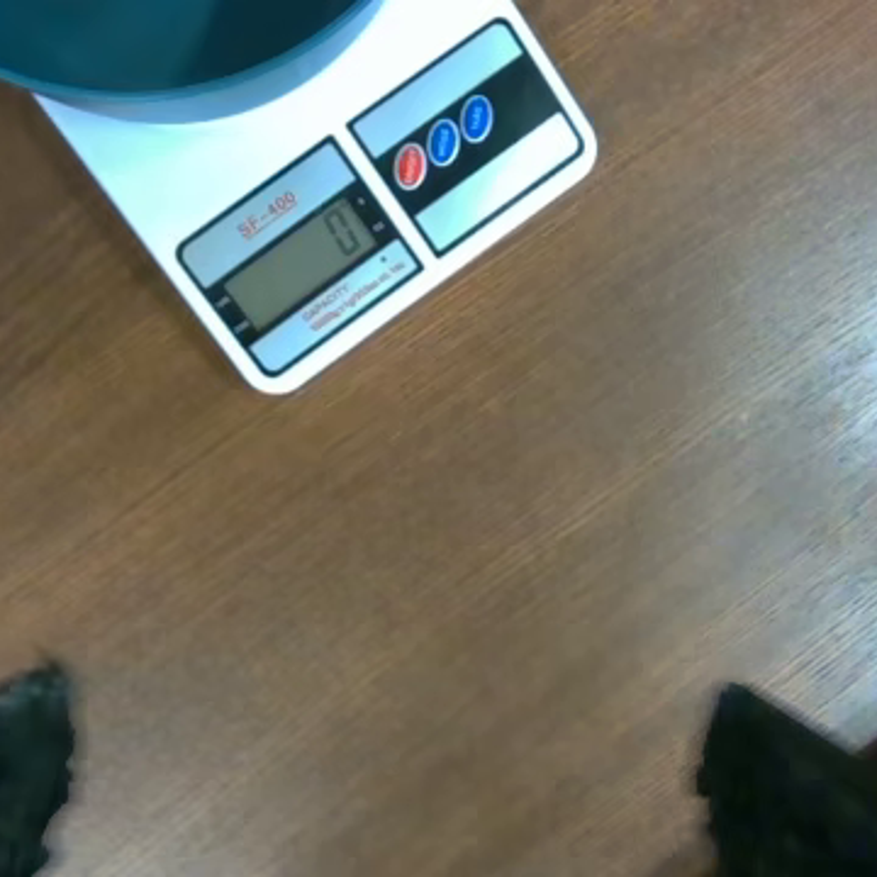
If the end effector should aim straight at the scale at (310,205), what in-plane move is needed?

Left by 3.1 centimetres / up by 2.4 centimetres

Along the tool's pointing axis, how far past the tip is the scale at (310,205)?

21.0 centimetres

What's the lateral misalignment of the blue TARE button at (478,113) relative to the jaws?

Right by 2.7 centimetres

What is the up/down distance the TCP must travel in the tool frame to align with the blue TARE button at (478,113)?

Up by 5.3 centimetres

